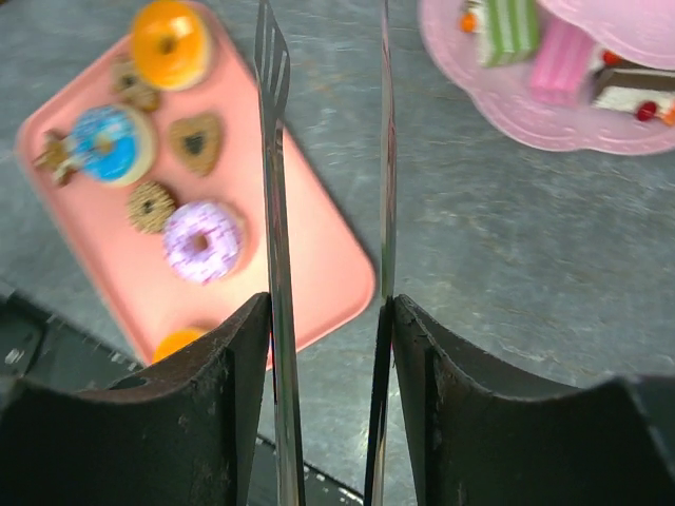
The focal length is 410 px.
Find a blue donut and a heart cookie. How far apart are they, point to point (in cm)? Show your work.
Blue donut: at (109, 123), depth ≈ 33.4 cm
Heart cookie: at (195, 137), depth ≈ 34.8 cm
Gap across the image ≈ 6.6 cm
Depth gap = 34.8 − 33.4 = 1.4 cm
Distance = √(gap across the image² + depth gap²) = √(6.6² + 1.4²) = 6.7 cm
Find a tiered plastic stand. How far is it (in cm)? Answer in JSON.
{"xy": [634, 28], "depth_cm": 20.5}
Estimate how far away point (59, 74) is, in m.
0.379
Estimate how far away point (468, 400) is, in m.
0.067
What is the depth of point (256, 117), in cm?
35.0
